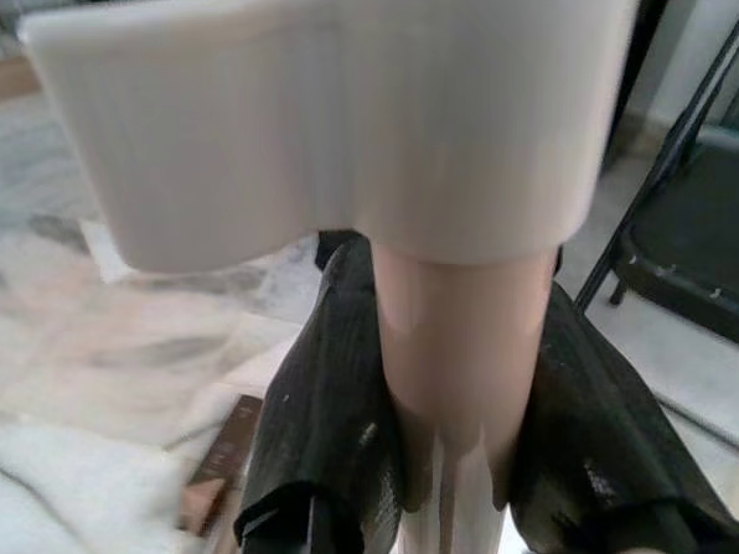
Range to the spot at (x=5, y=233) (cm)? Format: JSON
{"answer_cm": 107.9}
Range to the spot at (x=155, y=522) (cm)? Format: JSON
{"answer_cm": 66.2}
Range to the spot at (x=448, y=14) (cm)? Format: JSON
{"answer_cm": 5.0}
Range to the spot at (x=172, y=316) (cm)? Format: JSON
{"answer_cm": 92.1}
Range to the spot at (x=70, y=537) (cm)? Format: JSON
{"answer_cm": 64.8}
